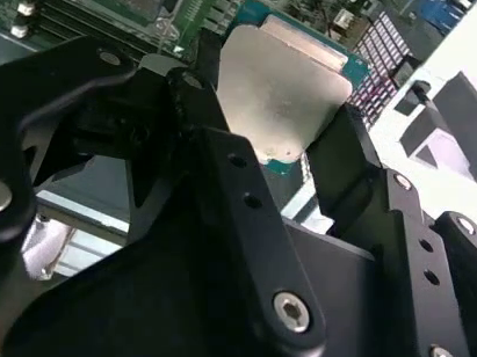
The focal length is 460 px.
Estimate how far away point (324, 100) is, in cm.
14.4
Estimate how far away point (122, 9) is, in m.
0.357
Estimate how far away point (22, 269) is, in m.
0.063
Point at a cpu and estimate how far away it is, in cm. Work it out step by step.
Position in the image: (282, 85)
Edges: (226, 38), (327, 123)
Span in the image = √((327 − 226)² + (123 − 38)²) = 132 px
Physical span ≈ 4.3 cm
Depth = focal length × physical span ÷ span in the image = 460 × 4.3 ÷ 132 = 15.0 cm
